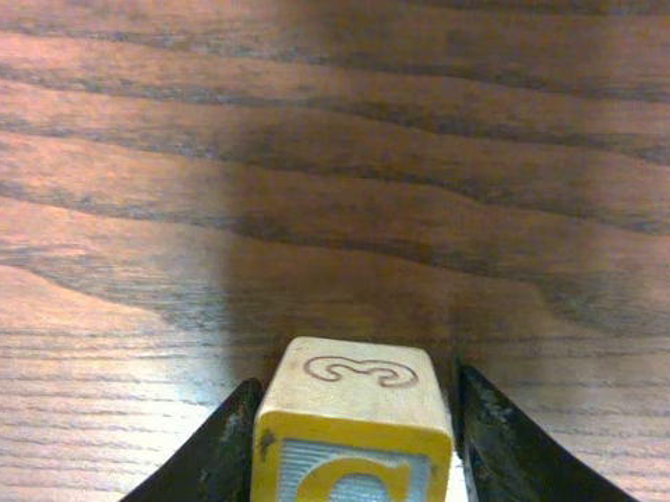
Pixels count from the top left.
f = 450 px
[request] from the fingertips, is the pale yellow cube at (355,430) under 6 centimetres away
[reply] yes
